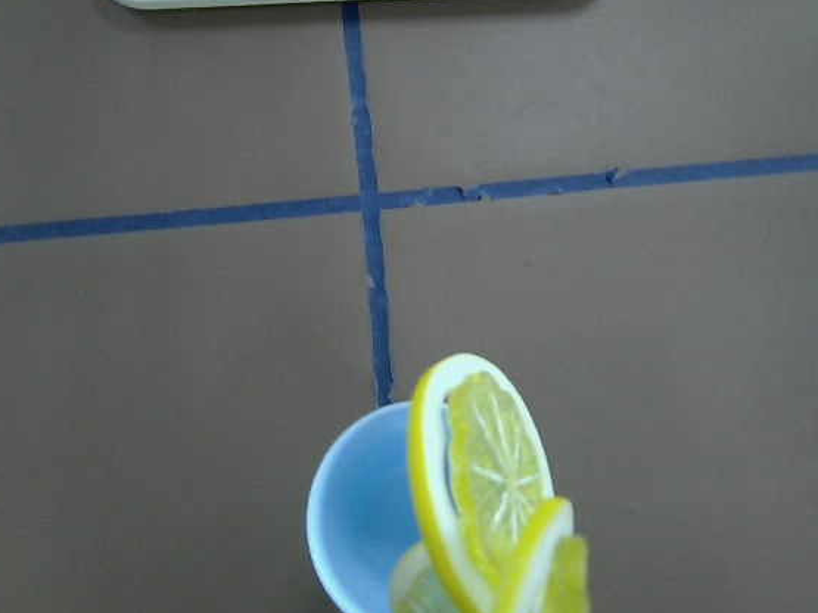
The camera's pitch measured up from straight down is 18°.
